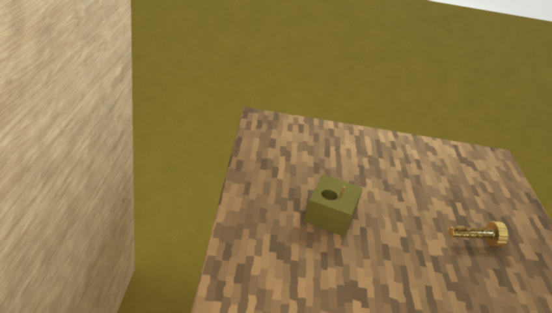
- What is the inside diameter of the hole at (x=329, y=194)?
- roughly 3 centimetres
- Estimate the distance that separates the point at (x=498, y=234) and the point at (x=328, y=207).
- roughly 33 centimetres
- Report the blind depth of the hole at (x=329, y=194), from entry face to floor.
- roughly 2 centimetres
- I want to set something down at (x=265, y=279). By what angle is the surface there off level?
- roughly 0°
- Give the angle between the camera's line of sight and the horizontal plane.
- roughly 34°
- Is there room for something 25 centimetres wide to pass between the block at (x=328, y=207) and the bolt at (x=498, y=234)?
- no
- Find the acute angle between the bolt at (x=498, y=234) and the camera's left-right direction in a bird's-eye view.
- roughly 5°
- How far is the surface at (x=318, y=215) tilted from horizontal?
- roughly 90°
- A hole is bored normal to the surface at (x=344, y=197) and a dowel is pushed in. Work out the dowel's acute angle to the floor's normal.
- roughly 0°
